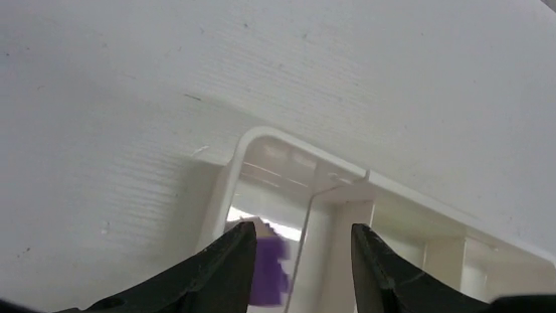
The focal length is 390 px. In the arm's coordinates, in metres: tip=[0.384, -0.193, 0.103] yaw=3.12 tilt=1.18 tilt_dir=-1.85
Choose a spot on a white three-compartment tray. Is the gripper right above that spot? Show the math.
White three-compartment tray: pixel (283, 180)
Spot straight below the gripper: (227, 247)
Offset right in the image ≈ 0.026 m
Offset up in the image ≈ 0.039 m
Image right, in the arm's axes = (cos(yaw), sin(yaw)) = (cos(3.12), sin(3.12)) = (-1.000, 0.022)
Image up, in the arm's axes = (-sin(yaw), cos(yaw)) = (-0.022, -1.000)
Move = offset right × image right + offset up × image up = 0.026 × (-1.000, 0.022) + 0.039 × (-0.022, -1.000) = (-0.027, -0.038) m
Target = tip + move = (0.384, -0.193) + (-0.027, -0.038) = (0.357, -0.231) m
Length of the move = √((-0.027)² + (-0.038)²) = 0.047 m
Lined up (within 0.02 m)? 0.047 ≥ 0.02, so no
